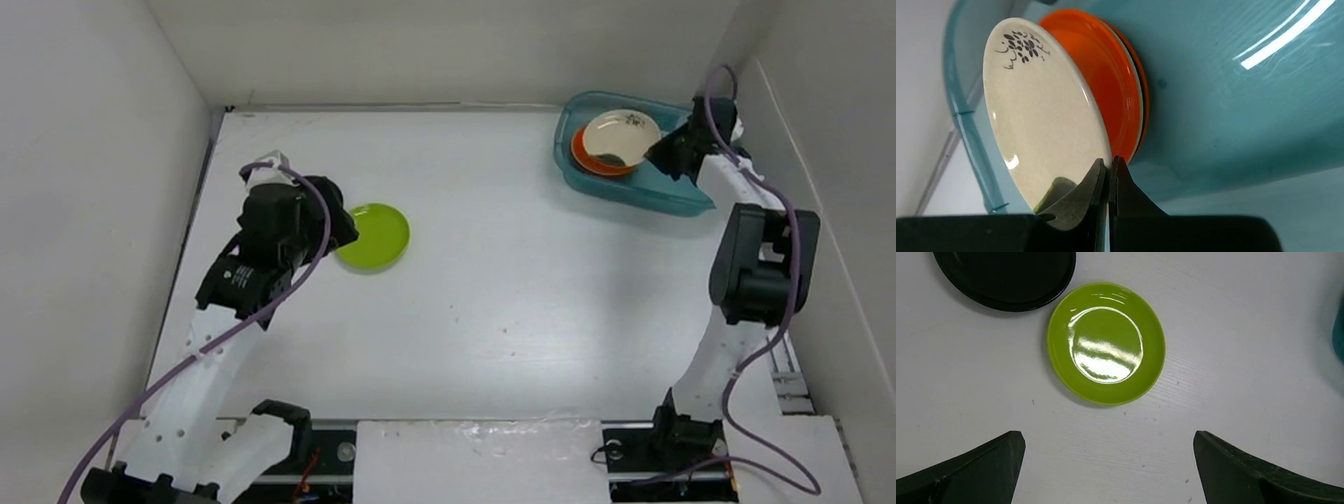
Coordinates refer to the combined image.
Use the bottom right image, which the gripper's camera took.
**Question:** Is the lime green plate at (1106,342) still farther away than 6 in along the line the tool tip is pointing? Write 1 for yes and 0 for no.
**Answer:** 1

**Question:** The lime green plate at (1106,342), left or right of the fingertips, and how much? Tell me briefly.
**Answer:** Probably 0.4 in left.

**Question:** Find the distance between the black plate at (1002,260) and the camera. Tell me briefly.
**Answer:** Looks like 12.6 in.

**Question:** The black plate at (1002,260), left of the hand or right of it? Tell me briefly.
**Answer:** Left, I think.

